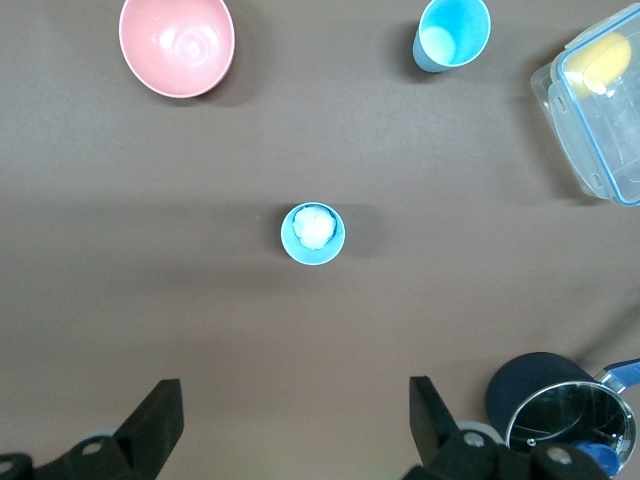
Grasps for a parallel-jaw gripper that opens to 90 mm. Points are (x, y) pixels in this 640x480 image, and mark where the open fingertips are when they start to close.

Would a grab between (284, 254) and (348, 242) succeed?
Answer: Yes

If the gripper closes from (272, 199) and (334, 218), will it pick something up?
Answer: No

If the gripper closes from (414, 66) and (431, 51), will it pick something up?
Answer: Yes

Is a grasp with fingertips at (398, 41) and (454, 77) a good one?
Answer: No

